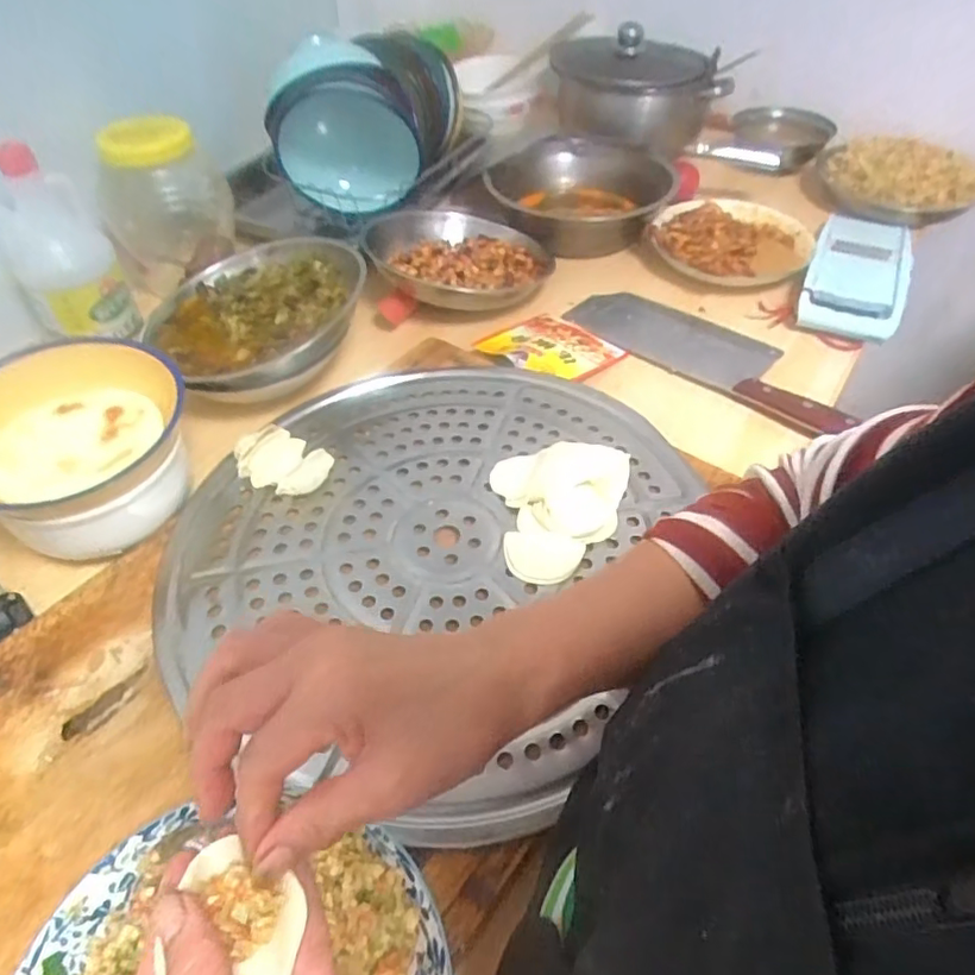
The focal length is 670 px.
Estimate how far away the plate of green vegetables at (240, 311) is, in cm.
66.5
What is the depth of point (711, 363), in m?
0.696
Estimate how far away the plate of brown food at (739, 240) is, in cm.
82.2
